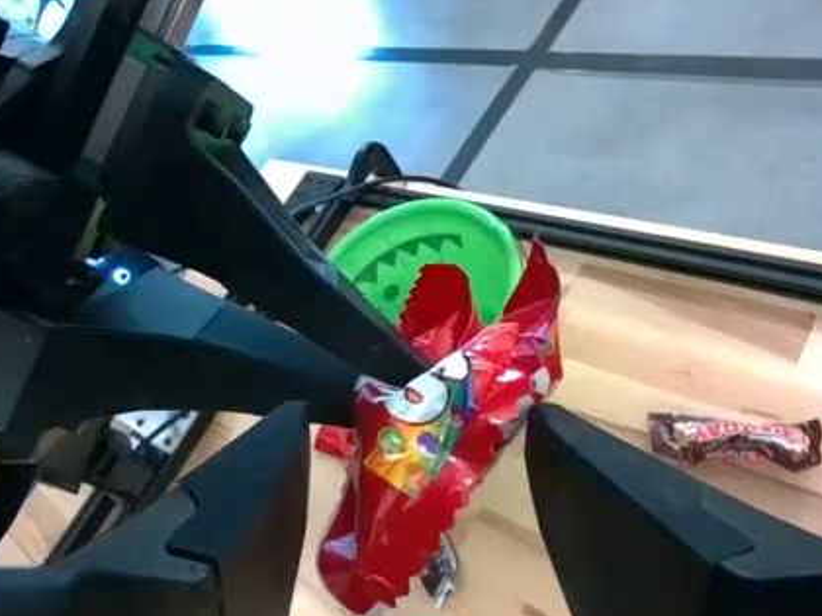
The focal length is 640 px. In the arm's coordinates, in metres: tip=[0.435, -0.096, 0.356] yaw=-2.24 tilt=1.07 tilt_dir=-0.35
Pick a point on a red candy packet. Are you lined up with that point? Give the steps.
Red candy packet: at (437, 423)
Going straight down, the gripper lands at: (436, 438)
Gap right in the picture ≈ 0.003 m
Gap up in the picture ≈ -0.001 m
Picture right, in the arm's axes = (cos(yaw), sin(yaw)) = (cos(-2.24), sin(-2.24)) = (-0.620, -0.784)
Picture up, in the arm's axes = (-sin(yaw), cos(yaw)) = (0.784, -0.620)
Move = gap right · picture right + gap up · picture up = 0.003 · (-0.620, -0.784) + (-0.001) · (0.784, -0.620) = (-0.003, -0.002) m
Goal = tip + move = (0.435, -0.096) + (-0.003, -0.002) = (0.432, -0.098) m
Length of the move = √((-0.003)² + (-0.002)²) = 0.004 m
Lined up (within 0.02 m)? 0.004 < 0.02, so yes
